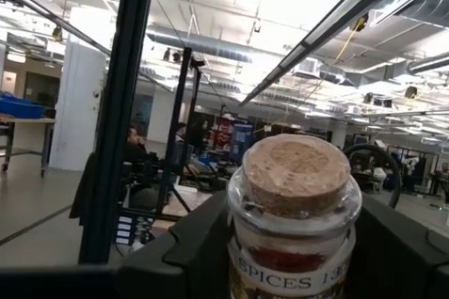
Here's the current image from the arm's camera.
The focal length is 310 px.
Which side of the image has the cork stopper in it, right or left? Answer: right
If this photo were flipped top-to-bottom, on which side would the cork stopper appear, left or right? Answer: right
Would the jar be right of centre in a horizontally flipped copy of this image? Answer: no
